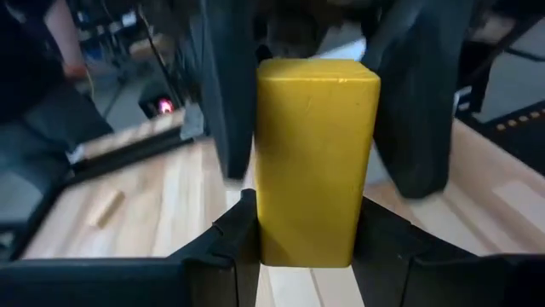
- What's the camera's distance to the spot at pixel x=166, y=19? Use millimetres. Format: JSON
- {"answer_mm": 101}
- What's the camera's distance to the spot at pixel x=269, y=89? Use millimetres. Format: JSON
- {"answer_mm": 63}
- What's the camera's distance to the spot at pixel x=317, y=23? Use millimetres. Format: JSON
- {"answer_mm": 126}
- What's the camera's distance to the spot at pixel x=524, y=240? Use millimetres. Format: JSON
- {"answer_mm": 257}
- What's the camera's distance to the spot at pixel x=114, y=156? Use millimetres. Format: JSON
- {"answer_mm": 606}
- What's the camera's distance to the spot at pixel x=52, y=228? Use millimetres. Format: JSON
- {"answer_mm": 489}
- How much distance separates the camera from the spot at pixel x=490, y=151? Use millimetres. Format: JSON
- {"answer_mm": 345}
